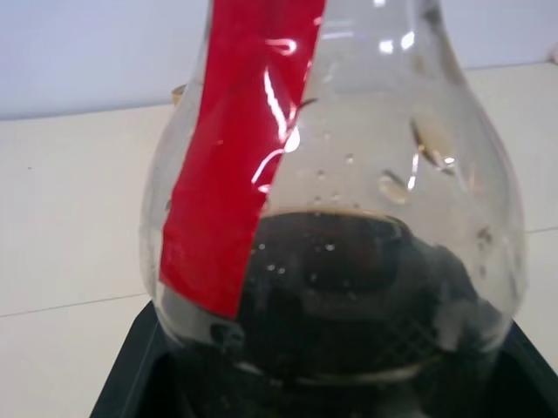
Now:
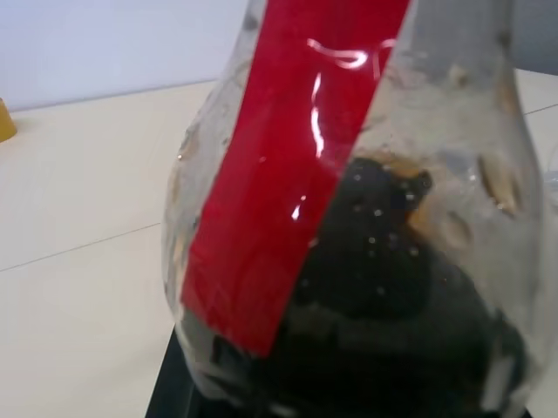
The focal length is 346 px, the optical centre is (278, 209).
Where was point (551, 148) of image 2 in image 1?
out of view
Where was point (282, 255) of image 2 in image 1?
moved
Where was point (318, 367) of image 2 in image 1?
on the gripper
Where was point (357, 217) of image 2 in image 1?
moved
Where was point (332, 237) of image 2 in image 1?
moved
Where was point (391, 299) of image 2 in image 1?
on the gripper
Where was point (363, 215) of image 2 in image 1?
moved
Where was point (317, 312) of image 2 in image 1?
on the gripper
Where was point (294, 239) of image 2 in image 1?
moved
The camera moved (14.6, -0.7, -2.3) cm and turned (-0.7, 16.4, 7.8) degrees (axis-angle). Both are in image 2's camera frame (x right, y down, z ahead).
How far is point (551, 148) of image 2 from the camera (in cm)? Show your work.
Same point in image 1: out of view, so can't triangulate
Depth by eye ≈ 31.1 cm
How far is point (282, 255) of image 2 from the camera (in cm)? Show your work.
Same point in image 1: it moved, so can't triangulate
Depth by eye ≈ 10.3 cm
